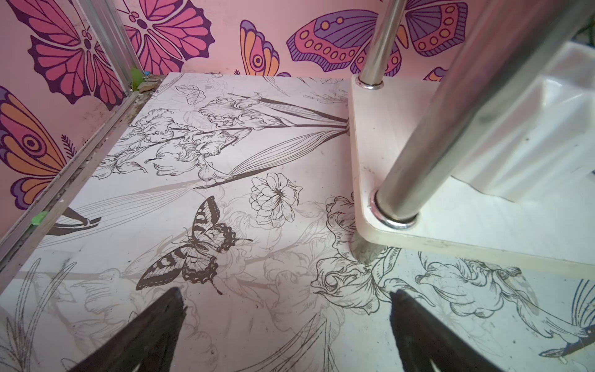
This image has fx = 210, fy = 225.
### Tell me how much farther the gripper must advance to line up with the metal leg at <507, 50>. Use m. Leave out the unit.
0.009

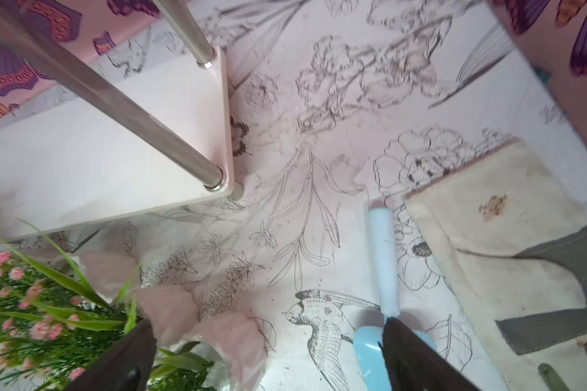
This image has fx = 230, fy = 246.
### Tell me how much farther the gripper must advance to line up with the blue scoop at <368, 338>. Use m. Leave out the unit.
0.088

